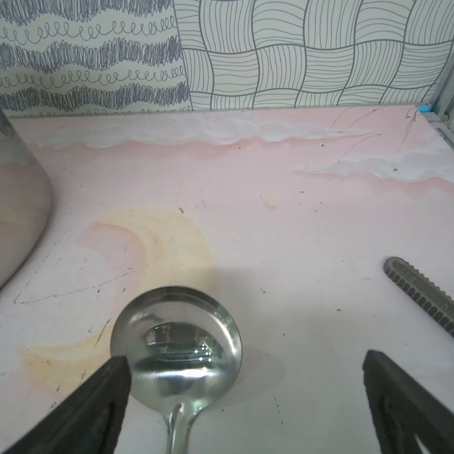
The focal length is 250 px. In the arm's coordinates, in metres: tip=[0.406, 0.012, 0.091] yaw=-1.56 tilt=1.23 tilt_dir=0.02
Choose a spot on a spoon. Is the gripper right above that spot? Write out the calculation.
Spoon: pixel (175, 336)
Spot straight below the gripper: (247, 410)
Gap right in the image ≈ -0.038 m
Gap up in the image ≈ 0.023 m
Image right, in the arm's axes = (cos(yaw), sin(yaw)) = (cos(-1.56), sin(-1.56)) = (0.011, -1.000)
Image up, in the arm's axes = (-sin(yaw), cos(yaw)) = (1.000, 0.011)
Move = gap right × image right + gap up × image up = -0.038 × (0.011, -1.000) + 0.023 × (1.000, 0.011) = (0.023, 0.038) m
Goal = tip + move = (0.406, 0.012) + (0.023, 0.038) = (0.429, 0.050) m
Distance to move = √(0.023² + 0.038²) = 0.044 m
Lined up (within 0.02 m)? 0.044 ≥ 0.02, so no
